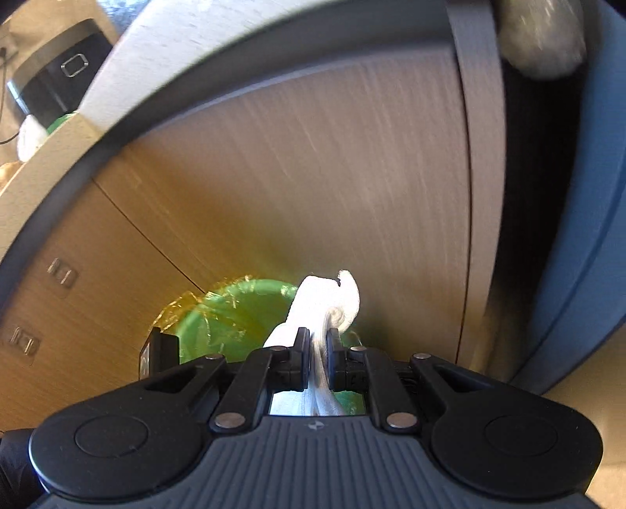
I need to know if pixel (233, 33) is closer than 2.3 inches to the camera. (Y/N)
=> N.
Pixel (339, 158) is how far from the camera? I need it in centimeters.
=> About 18.3 centimeters.
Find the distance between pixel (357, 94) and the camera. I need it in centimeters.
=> About 13.6 centimeters.
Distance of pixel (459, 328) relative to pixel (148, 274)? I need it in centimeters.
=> About 42.4 centimeters.
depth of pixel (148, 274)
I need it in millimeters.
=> About 392 millimeters.
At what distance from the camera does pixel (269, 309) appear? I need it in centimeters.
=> About 40.7 centimeters.
